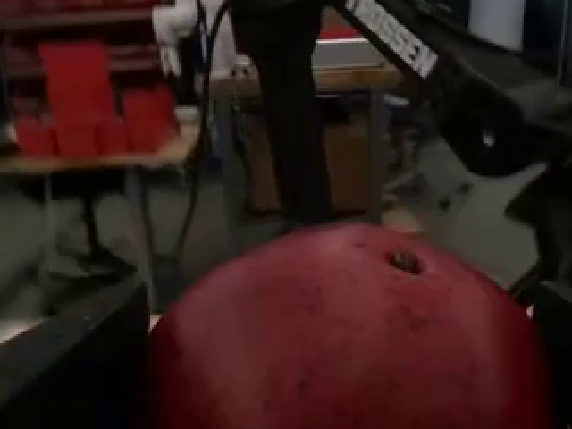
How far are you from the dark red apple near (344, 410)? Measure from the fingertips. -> approx 3.4 cm
